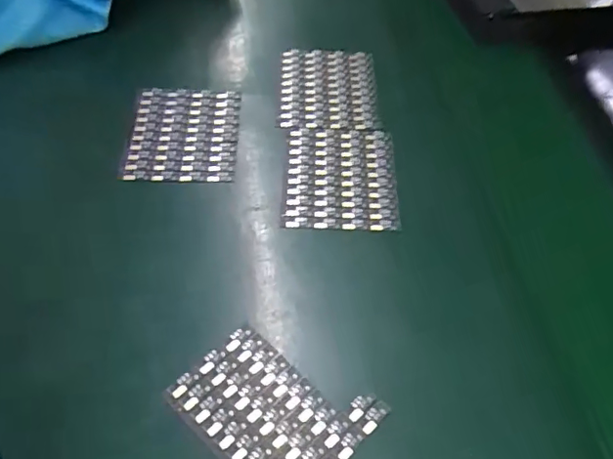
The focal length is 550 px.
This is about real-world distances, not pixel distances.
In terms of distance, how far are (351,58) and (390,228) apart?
198mm

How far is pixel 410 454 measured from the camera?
1.416ft

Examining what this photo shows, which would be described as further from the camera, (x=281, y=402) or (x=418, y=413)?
(x=418, y=413)

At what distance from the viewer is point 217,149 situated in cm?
43.4

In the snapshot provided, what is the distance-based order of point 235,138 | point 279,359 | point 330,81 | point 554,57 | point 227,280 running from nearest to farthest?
1. point 279,359
2. point 227,280
3. point 235,138
4. point 330,81
5. point 554,57

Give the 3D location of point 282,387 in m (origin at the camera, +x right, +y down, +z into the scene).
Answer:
(-0.014, 0.092, 0.314)

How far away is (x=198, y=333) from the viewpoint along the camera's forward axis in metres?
0.336

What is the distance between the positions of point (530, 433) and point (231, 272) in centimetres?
27.2

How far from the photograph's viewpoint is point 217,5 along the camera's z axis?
58.5 centimetres

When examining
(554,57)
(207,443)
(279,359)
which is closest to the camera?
(207,443)

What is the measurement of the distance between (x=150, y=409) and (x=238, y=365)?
0.054 metres

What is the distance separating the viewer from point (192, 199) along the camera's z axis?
405 mm

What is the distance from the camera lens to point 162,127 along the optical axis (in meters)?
0.448

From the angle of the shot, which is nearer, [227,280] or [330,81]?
[227,280]

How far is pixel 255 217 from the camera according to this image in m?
0.392

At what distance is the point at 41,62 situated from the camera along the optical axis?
516 mm

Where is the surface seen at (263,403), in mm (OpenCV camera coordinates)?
(-24, 100, 309)

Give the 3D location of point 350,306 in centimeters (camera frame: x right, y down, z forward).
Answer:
(3.2, 5.6, 39.0)

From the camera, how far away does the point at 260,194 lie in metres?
0.406

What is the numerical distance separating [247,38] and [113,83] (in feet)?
0.434

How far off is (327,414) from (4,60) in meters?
0.430

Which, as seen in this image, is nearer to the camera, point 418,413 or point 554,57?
point 418,413
